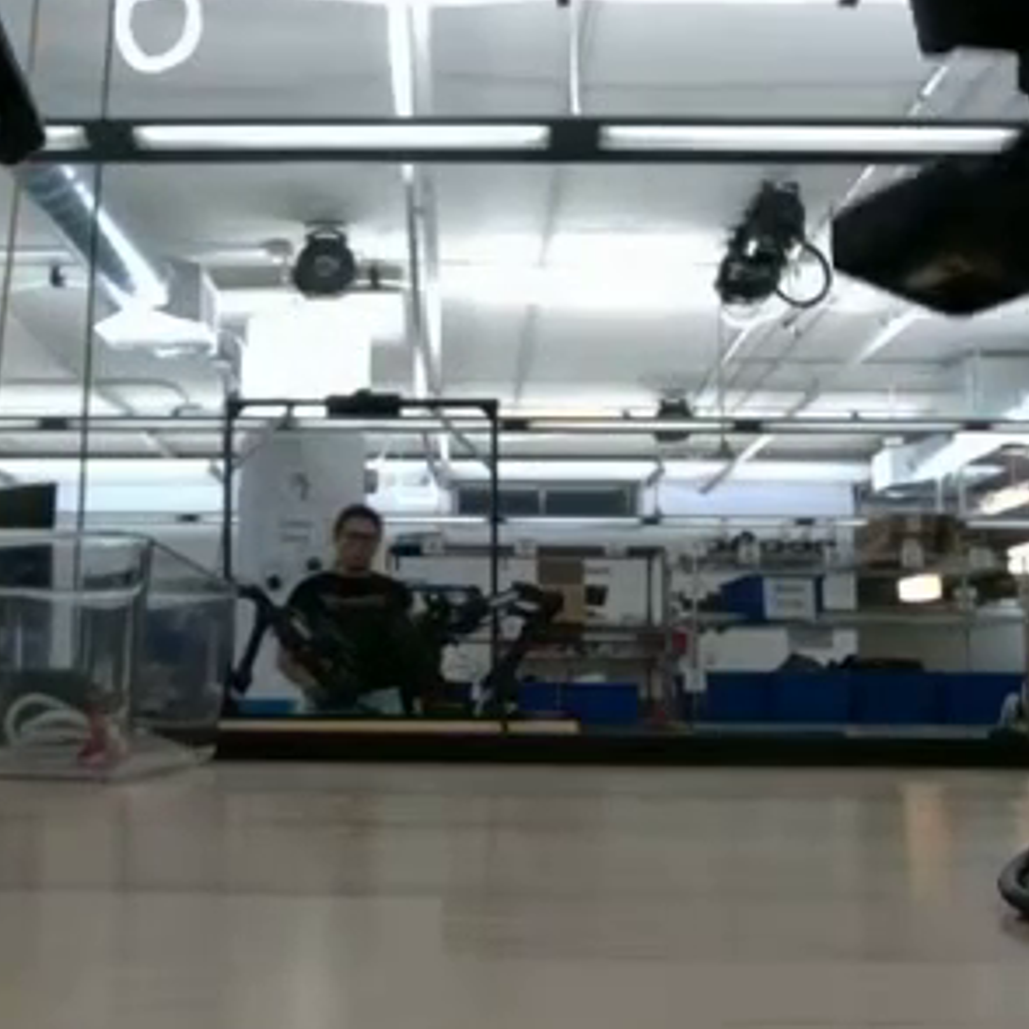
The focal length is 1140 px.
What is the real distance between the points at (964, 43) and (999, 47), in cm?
1.1
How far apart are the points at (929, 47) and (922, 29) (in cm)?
0.4
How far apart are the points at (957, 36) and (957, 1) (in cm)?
1.6
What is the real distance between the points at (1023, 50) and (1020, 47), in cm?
0.2
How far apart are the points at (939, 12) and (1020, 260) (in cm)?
6.5
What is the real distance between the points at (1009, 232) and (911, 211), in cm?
2.8
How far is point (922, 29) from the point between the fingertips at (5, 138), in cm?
18.7
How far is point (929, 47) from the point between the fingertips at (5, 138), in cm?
18.8
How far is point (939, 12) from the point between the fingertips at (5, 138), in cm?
18.8
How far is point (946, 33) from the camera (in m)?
0.224
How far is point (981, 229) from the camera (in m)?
0.264
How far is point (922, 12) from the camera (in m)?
0.227
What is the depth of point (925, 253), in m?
0.310
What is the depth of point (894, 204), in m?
0.287
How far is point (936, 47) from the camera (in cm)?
23.3
